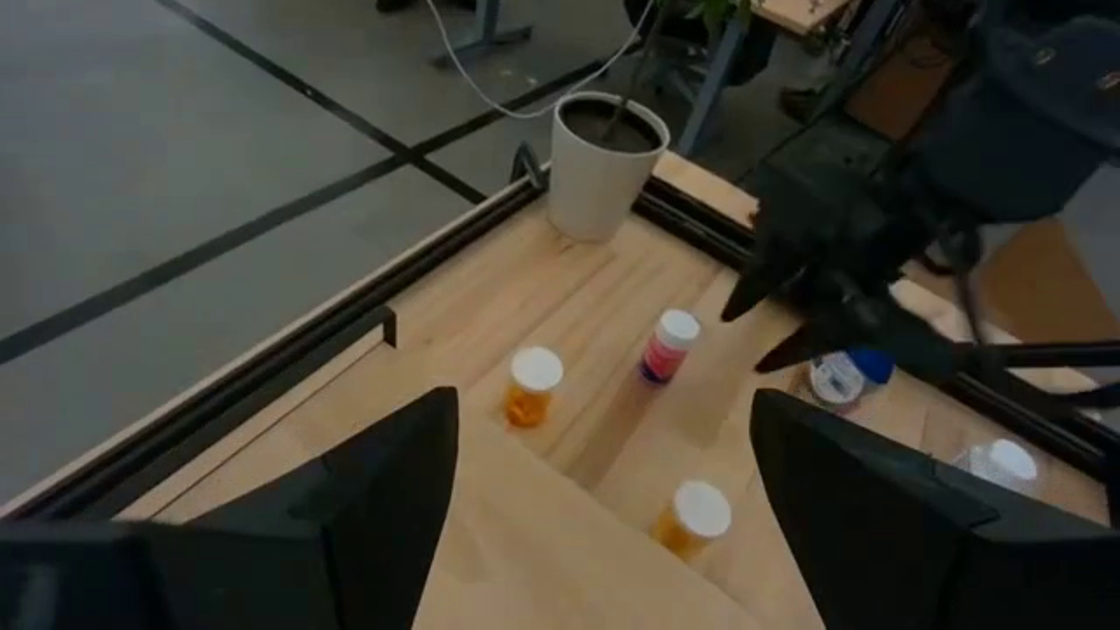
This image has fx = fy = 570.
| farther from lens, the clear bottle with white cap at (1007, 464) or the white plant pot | The white plant pot |
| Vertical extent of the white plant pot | 12.8 centimeters |
